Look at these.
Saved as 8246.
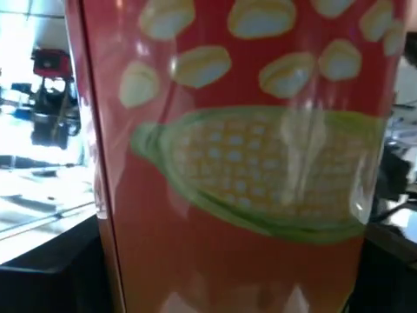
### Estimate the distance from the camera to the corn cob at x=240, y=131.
5.8 centimetres

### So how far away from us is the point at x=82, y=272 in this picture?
6.2 centimetres

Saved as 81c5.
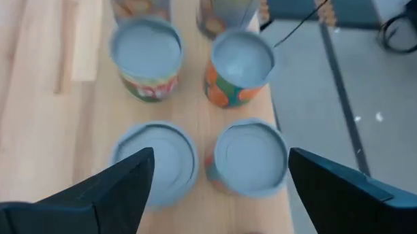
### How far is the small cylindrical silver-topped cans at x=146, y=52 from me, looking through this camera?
19.1 centimetres

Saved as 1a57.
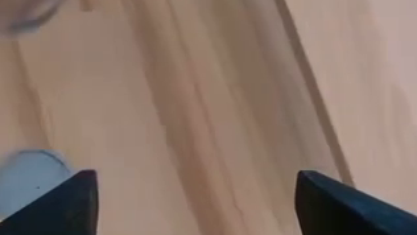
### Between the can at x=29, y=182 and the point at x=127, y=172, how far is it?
10.5 centimetres

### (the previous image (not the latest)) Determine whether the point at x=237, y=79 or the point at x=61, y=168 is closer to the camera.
the point at x=237, y=79

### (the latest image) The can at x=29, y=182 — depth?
32.1 centimetres

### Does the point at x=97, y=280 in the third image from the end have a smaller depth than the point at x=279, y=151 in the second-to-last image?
yes

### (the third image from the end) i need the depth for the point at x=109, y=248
6.8 centimetres

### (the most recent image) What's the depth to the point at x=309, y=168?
49.5 centimetres

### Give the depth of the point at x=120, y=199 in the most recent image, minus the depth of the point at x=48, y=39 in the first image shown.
-289.2 centimetres

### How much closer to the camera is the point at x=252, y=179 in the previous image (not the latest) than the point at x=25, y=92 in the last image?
20.4 centimetres

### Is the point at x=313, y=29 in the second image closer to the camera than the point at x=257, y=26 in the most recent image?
no

